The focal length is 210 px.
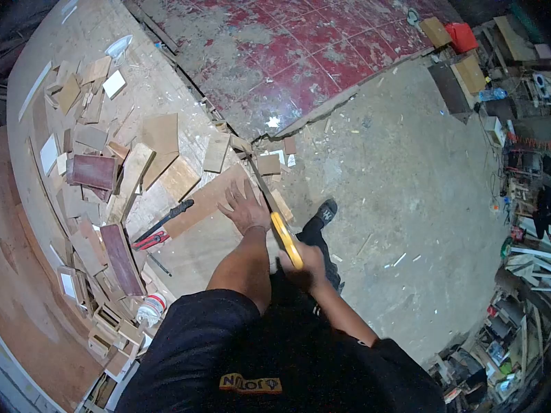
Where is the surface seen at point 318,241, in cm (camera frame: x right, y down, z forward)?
(21.7, 17.9, 105.5)

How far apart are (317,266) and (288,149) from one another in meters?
0.976

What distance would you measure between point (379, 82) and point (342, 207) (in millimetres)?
940

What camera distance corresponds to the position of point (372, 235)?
144.0 cm

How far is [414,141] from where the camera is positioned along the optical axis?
4.327ft

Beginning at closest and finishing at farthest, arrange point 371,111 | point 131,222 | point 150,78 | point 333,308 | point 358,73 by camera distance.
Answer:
point 333,308
point 150,78
point 131,222
point 358,73
point 371,111

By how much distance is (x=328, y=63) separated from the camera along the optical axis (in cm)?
105.0

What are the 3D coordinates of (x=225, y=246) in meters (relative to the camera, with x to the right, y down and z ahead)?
(-0.146, 0.116, 0.603)

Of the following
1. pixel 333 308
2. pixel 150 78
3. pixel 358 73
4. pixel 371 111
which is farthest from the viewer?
pixel 371 111

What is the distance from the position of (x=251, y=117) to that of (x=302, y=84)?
1.186ft

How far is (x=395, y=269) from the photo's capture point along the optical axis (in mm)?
1536

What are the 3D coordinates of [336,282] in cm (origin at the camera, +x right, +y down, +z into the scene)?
(22.9, 28.2, 73.5)

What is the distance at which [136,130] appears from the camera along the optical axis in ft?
1.769

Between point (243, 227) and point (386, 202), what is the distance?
1228 millimetres

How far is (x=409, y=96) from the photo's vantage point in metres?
1.198

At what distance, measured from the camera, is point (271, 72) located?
3.495 ft

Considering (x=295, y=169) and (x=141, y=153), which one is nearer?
(x=141, y=153)

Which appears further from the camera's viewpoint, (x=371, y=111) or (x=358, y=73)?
(x=371, y=111)

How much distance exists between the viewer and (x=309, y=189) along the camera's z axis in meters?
1.340

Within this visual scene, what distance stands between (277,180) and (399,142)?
37.61 inches

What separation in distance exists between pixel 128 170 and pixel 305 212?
1.072 m

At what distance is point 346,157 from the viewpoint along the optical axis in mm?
1306
